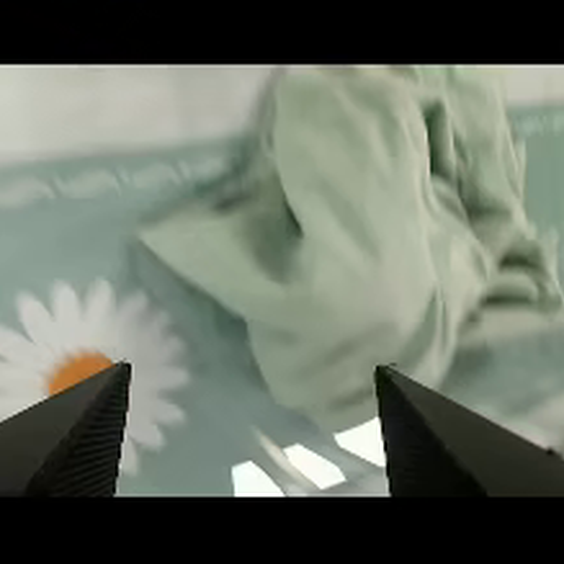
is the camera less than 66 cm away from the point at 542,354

Yes.

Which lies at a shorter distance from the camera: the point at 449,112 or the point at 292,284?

The point at 292,284 is nearer the lens.

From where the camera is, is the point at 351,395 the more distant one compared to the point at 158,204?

Yes.

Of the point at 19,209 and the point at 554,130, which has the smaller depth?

The point at 19,209 is closer.

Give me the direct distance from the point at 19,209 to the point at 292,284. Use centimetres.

Straight line: 16.3 cm.

